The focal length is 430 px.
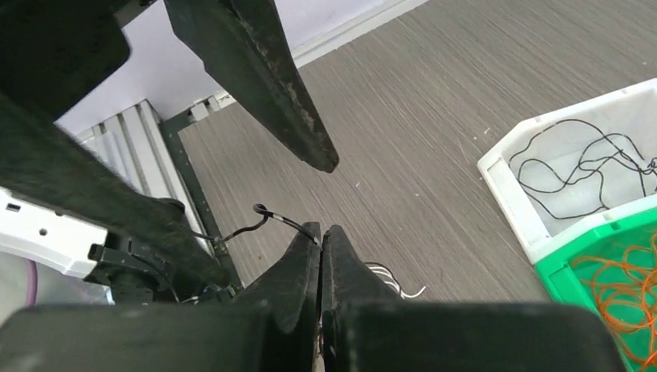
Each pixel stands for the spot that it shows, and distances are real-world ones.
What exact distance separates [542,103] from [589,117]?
0.10 meters

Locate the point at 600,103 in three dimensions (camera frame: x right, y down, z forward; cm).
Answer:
(26.2, -8.0, 41.3)

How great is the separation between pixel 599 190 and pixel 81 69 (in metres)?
0.47

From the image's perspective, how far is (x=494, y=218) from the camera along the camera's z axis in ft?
1.50

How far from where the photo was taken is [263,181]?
53.7 centimetres

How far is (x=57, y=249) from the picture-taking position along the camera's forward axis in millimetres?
329

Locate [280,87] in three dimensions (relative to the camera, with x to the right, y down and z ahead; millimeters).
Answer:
(-14, -28, 123)

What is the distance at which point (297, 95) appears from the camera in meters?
0.13

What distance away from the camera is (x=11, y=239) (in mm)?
316

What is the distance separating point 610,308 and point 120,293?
0.43 meters

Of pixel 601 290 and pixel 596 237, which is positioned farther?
pixel 601 290

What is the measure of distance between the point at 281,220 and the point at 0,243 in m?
0.26

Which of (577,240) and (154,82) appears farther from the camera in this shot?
(154,82)

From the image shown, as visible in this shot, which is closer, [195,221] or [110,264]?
[110,264]

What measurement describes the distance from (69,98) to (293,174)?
40.6 cm

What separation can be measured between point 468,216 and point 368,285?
1.310ft

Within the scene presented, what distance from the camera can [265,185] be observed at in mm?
533

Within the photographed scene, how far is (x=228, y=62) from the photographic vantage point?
133mm

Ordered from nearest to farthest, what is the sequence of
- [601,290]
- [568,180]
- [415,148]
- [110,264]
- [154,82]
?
[110,264], [601,290], [568,180], [415,148], [154,82]

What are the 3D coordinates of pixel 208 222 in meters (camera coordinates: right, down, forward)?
(-0.145, 0.044, 0.525)

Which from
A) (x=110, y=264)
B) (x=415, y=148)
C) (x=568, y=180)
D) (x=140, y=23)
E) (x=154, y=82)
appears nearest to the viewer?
(x=110, y=264)

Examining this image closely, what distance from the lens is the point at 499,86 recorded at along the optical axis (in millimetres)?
542

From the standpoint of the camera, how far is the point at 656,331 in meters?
0.37
